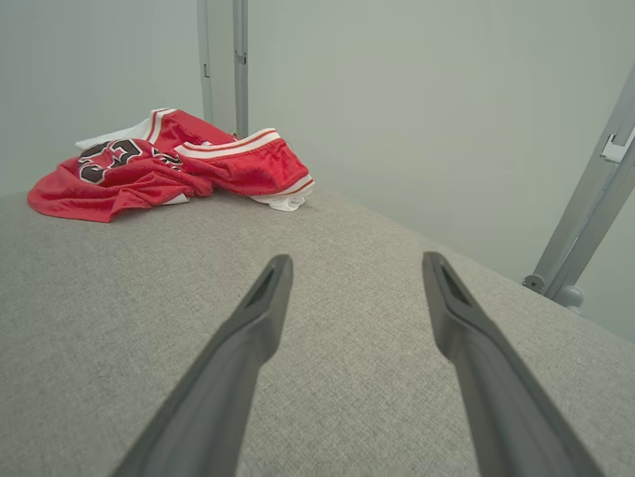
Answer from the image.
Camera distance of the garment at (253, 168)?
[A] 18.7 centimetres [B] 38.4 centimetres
B
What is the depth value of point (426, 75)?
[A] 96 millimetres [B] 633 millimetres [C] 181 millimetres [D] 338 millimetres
B
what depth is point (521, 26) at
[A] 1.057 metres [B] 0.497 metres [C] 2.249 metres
B
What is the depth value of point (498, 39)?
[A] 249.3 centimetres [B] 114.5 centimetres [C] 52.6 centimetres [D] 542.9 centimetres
C
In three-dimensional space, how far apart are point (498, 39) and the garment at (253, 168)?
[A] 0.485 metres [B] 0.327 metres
A
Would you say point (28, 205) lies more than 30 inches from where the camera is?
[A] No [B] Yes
A
